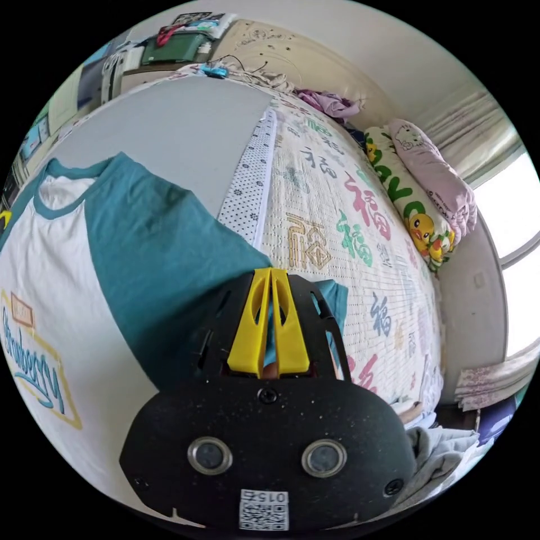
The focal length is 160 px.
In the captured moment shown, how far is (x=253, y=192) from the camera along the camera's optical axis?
20.4 centimetres

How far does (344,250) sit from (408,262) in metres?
0.405

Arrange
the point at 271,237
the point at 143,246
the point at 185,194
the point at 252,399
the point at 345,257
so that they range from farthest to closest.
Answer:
the point at 345,257 > the point at 271,237 > the point at 185,194 > the point at 143,246 > the point at 252,399

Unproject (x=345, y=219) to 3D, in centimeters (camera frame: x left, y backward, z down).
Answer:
(-15.1, -29.2, -10.6)

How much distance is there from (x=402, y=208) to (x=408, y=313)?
1.928ft

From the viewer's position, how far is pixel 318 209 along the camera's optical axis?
26.1cm

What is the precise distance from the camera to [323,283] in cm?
19.6

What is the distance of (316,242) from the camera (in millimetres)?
229

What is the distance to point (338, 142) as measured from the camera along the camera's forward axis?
560 mm

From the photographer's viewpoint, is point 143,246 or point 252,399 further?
point 143,246

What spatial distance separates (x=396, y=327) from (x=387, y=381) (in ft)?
0.392

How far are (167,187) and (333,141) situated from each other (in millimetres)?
735

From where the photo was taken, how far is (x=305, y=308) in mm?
83

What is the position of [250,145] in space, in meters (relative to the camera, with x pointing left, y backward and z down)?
(0.038, -0.242, -0.237)

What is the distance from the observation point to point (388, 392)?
21.5 centimetres

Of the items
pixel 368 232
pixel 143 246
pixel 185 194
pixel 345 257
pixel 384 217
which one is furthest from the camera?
pixel 384 217

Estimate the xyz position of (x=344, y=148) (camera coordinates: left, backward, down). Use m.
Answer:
(-0.349, -0.566, -0.584)

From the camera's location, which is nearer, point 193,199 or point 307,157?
point 193,199

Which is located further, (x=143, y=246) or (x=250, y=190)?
(x=250, y=190)

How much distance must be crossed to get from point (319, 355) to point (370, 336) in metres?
0.230

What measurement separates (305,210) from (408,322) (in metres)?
0.394

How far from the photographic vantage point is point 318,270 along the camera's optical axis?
214 mm

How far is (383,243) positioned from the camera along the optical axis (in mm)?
358
